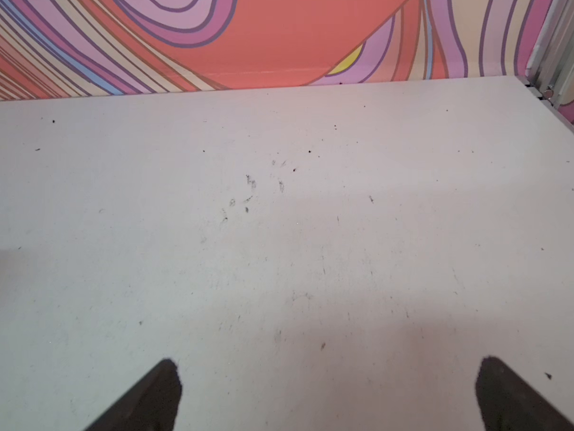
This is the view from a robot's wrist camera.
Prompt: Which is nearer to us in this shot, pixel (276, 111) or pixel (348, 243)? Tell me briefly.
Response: In the depth comparison of pixel (276, 111) and pixel (348, 243), the closer one is pixel (348, 243).

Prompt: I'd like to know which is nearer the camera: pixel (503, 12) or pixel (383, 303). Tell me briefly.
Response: Between pixel (383, 303) and pixel (503, 12), the nearer to the camera turns out to be pixel (383, 303).

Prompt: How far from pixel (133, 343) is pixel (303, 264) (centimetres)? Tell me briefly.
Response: The distance separating pixel (303, 264) and pixel (133, 343) is roughly 10.5 centimeters.

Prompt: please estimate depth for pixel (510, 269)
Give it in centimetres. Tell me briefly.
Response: The camera sees pixel (510, 269) at a depth of 19.2 centimeters.

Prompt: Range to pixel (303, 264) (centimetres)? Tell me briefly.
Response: Measured from the camera, pixel (303, 264) is 21.5 centimeters away.

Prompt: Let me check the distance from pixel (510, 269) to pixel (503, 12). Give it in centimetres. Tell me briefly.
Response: The distance of pixel (510, 269) from pixel (503, 12) is about 30.7 centimeters.

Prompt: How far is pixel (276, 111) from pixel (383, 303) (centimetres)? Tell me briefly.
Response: The straight-line distance between pixel (276, 111) and pixel (383, 303) is 22.8 centimeters.

